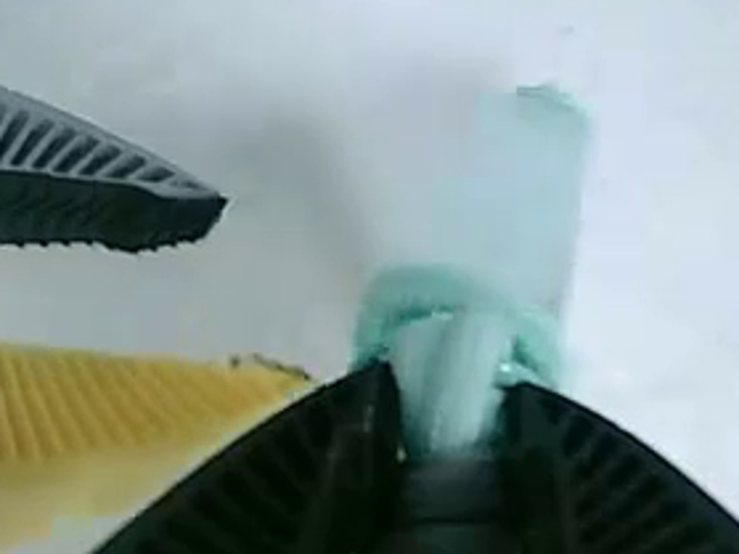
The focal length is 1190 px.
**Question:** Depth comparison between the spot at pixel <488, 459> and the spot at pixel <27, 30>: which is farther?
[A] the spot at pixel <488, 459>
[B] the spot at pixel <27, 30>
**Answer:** B

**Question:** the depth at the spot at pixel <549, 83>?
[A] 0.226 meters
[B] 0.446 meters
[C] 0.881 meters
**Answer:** B

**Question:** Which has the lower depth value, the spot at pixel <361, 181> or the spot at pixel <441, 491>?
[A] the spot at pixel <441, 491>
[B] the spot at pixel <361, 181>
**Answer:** A

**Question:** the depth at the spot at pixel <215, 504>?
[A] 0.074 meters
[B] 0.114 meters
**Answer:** B

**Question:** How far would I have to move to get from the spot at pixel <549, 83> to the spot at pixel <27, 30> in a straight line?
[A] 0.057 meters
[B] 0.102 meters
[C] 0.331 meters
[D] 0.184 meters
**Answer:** D

